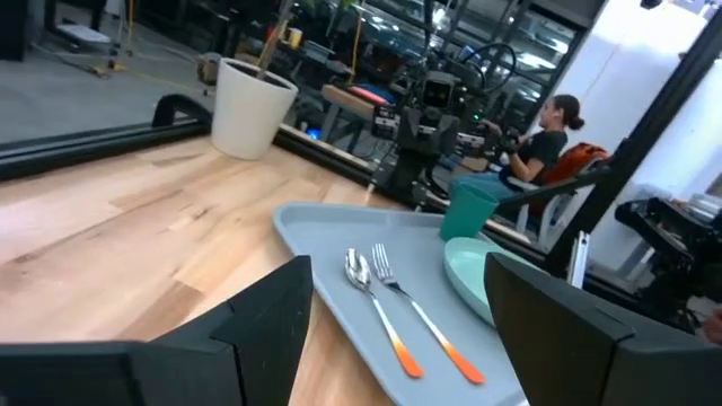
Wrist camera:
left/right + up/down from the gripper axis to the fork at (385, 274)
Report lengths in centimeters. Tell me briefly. The gripper should go 1.6cm right and 19.0cm down.
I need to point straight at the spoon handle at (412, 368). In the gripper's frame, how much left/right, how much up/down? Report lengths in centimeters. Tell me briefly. Move the gripper 3.4cm right and 20.5cm down.
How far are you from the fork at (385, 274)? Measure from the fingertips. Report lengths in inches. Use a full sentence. The Euclidean distance from the gripper fingertips to the fork at (385, 274) is 14.7in.
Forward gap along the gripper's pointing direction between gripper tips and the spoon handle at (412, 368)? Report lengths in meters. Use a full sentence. Measured along the approach axis, the fingertips are short of the spoon handle at (412, 368) by 0.175m.
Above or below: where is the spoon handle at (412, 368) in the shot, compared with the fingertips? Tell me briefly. In the shot, the spoon handle at (412, 368) is below the fingertips.
